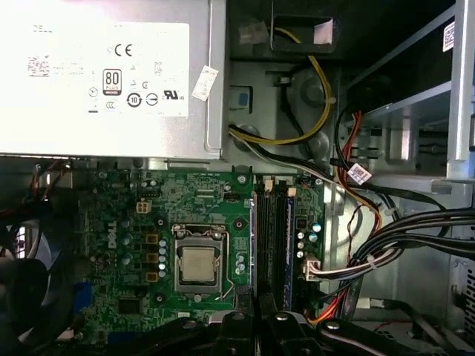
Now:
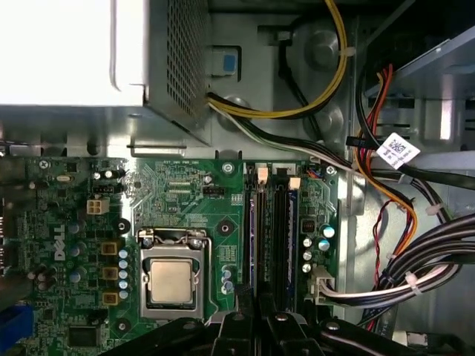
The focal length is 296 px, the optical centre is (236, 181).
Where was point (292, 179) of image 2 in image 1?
[289, 188]
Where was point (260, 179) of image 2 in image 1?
[267, 189]
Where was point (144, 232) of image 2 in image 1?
[178, 227]
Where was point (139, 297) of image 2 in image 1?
[173, 276]
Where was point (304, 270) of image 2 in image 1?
[298, 256]
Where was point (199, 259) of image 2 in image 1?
[219, 248]
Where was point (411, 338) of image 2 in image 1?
[372, 302]
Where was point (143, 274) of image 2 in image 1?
[177, 259]
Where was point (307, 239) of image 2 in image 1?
[301, 233]
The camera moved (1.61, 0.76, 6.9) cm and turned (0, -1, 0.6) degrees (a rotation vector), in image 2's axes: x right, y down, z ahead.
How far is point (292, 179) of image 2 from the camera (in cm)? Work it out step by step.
In image 1: (289, 188)
Lens distortion: small
Without the rotation = (289, 188) rotated by (0, 1, -0.6) degrees = (294, 187)
Parallax in y = 187 - 179 = 8 px, too small to triangulate
Estimated depth ≈ 18.9 cm
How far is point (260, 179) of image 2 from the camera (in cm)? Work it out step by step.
In image 1: (267, 189)
Lens distortion: small
Without the rotation = (267, 189) rotated by (0, 1, -0.6) degrees = (272, 189)
Parallax in x = 272 - 260 = 12 px
Pixels from centre = 272 - 236 = 36 px
Depth = (focal length * move right - pixels from centre * move ahead) / parallax = (296 * 1.61 - 36 * 6.9) / 12 = (476.56 - 248.4) / 12 = 228.16 / 12 = 19.0 cm
